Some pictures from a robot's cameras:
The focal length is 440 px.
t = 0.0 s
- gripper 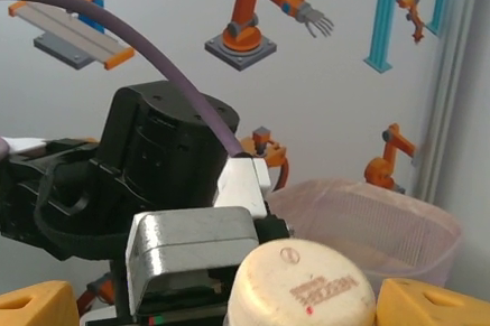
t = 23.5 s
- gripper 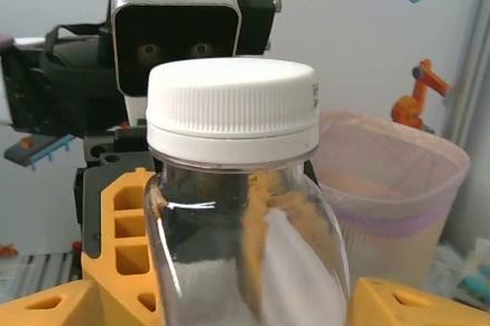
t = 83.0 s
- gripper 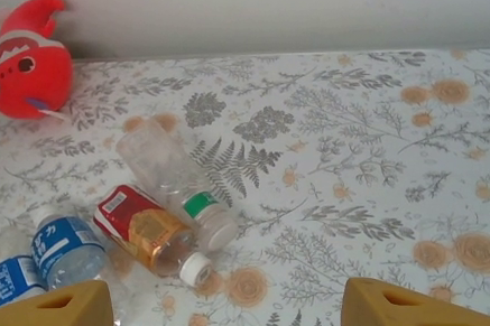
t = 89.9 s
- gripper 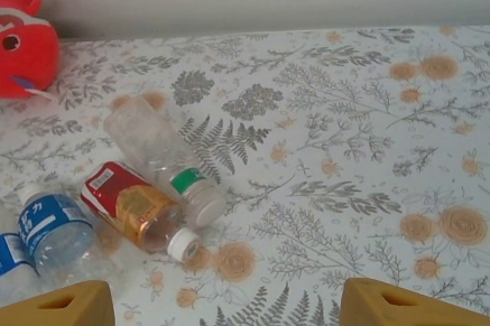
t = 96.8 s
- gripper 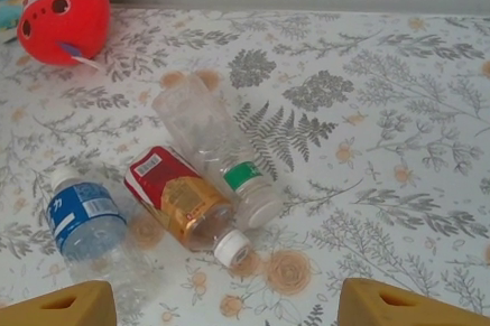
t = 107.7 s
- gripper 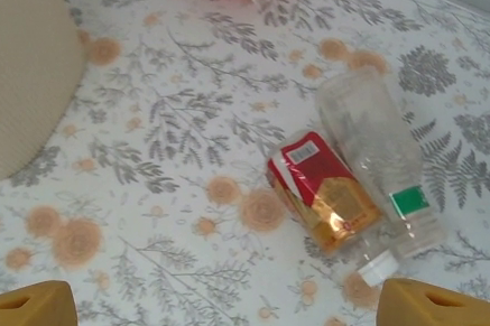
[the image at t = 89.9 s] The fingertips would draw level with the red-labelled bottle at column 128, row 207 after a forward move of 0.285 metres.
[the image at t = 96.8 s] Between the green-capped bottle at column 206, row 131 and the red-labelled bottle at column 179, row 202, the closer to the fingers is the red-labelled bottle.
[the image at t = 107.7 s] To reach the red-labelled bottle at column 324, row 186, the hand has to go right.
